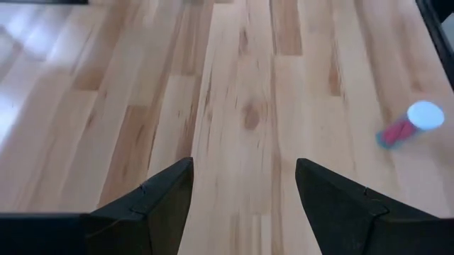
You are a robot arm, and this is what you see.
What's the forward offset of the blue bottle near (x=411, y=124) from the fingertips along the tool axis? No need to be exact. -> 0.10m
